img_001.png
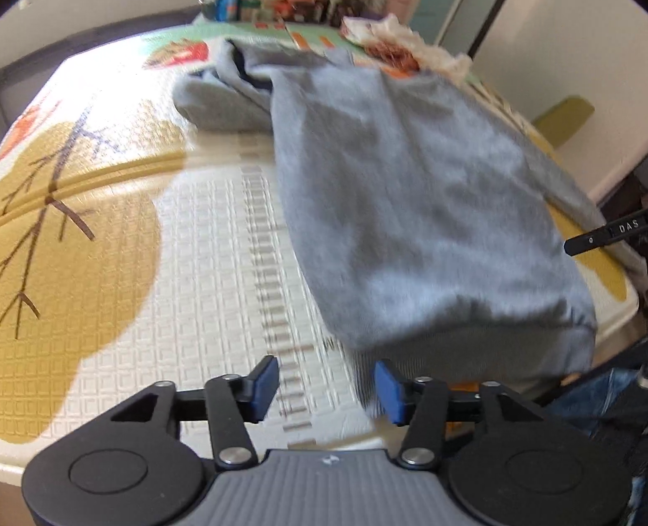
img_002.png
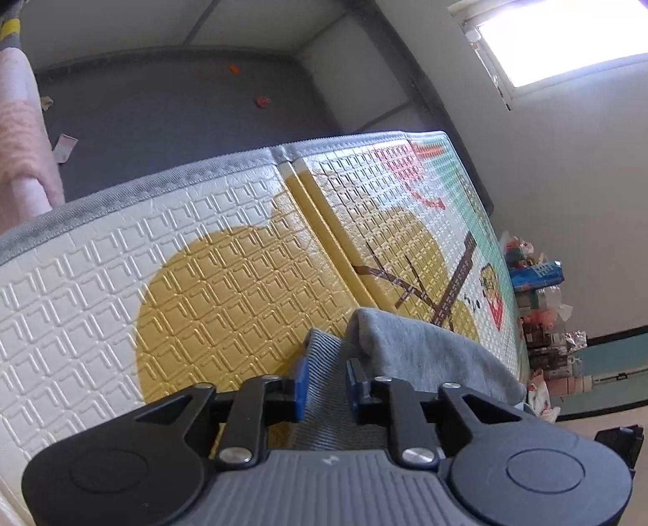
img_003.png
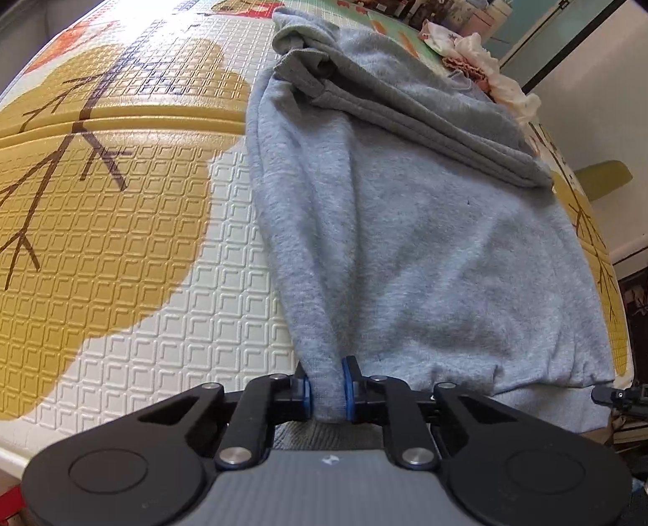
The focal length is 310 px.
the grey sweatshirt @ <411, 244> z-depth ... 243 mm
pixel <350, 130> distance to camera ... 277 mm
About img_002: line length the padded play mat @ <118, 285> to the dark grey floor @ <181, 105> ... 1119 mm
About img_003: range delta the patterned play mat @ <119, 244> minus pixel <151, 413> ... 110 mm
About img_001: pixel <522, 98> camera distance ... 1496 mm
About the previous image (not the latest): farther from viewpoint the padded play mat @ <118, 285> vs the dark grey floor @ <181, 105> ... the dark grey floor
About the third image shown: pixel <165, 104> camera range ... 242 mm
